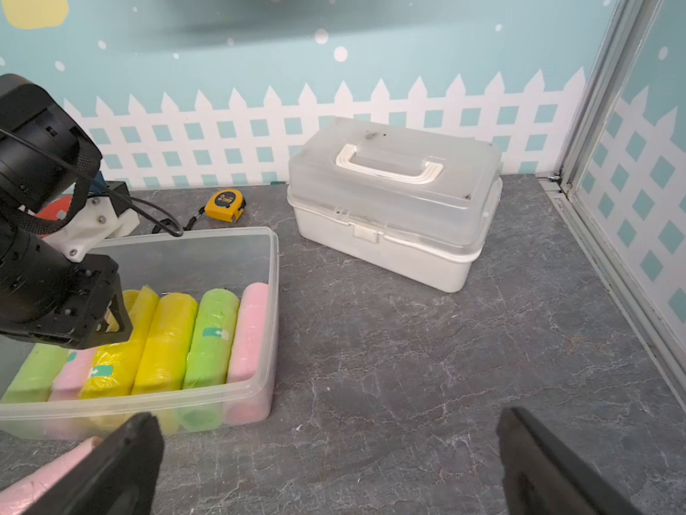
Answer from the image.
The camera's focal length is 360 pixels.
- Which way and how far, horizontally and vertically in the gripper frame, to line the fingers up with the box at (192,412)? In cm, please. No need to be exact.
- left by 13 cm, down by 20 cm
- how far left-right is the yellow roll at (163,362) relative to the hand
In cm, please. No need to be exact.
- left by 17 cm
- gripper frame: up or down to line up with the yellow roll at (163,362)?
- down
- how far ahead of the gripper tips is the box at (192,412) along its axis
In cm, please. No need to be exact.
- ~17 cm
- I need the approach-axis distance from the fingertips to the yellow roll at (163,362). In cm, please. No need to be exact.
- ~22 cm
